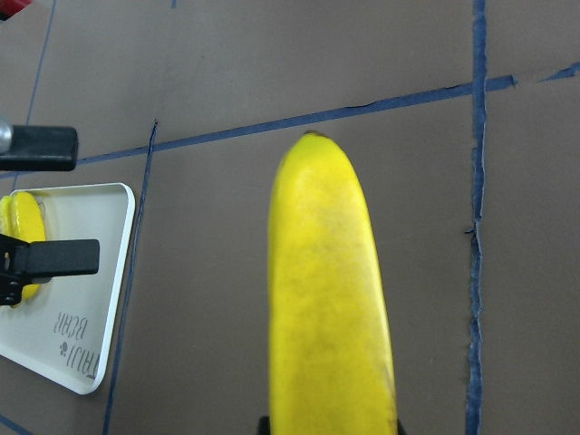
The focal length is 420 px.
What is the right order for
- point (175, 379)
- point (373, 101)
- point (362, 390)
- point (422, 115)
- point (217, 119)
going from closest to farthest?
point (362, 390)
point (422, 115)
point (373, 101)
point (175, 379)
point (217, 119)

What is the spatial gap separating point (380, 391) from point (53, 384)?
2.007 feet

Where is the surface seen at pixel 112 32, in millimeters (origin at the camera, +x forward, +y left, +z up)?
(672, 287, 296)

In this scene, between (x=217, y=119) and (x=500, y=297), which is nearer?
(x=500, y=297)

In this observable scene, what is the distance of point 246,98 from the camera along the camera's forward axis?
0.46 m

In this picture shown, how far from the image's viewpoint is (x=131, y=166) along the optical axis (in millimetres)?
566

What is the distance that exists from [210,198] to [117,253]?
171 mm

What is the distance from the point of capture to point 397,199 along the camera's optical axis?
0.34 meters

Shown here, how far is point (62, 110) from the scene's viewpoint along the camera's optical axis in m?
0.72

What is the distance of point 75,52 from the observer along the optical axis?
73.8 cm

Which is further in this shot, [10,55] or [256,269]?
[10,55]

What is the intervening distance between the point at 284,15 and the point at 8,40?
2.736 feet

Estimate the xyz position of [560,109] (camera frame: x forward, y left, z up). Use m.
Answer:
(0.285, -0.184, 0.073)

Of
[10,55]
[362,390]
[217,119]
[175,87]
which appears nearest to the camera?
[362,390]

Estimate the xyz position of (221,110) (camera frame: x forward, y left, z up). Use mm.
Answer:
(484, 80, 122)

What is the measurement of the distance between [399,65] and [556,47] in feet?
0.38

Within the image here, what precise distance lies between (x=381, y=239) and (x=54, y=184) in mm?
582

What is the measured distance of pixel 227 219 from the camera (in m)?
0.45

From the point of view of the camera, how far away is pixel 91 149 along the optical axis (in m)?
0.64

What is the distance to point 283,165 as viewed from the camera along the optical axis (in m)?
0.14

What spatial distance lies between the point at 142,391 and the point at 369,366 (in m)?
0.44

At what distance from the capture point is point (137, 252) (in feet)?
1.72

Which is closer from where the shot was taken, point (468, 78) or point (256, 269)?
point (468, 78)
